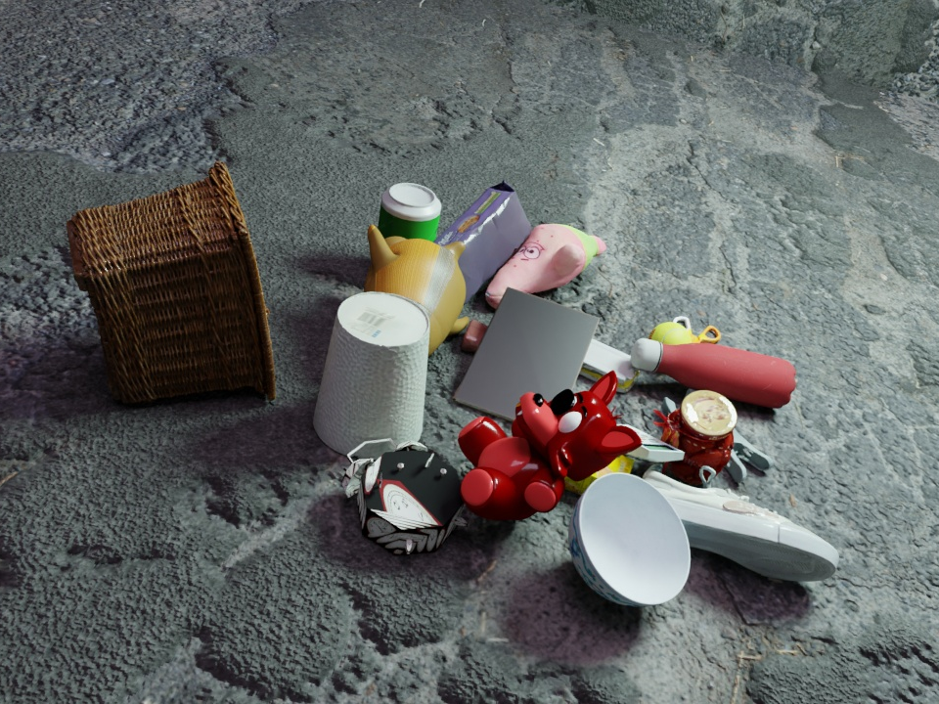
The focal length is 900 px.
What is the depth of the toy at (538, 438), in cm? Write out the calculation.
Edge pixels: (462, 497), (633, 428)
Physical span parallel to the image plane ≈ 20.5 cm
Apparent span = √((633 − 462)² + (497 − 428)²) = 184 px
Depth = focal length × physical span / apparent span = 900 × 20.5 / 184 = 100.3 cm
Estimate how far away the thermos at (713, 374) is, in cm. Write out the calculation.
Edge pixels: (631, 349), (795, 387)
Physical span parallel to the image plane ≈ 24.0 cm
Apparent span = √((795 − 631)² + (387 − 349)²) = 168 px
Depth = focal length × physical span / apparent span = 900 × 24.0 / 168 = 128.6 cm
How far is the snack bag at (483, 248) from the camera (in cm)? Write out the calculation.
Edge pixels: (503, 182), (467, 299)
Physical span parallel to the image plane ≈ 18.6 cm
Apparent span = √((503 − 467)² + (299 − 182)²) = 122 px
Depth = focal length × physical span / apparent span = 900 × 18.6 / 122 = 137.2 cm
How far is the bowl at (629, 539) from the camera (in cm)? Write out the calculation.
Edge pixels: (628, 473), (628, 606)
Physical span parallel to the image plane ≈ 14.2 cm
Apparent span = 606 − 473 = 133 px
Depth = focal length × physical span / apparent span = 900 × 14.2 / 133 = 96.1 cm
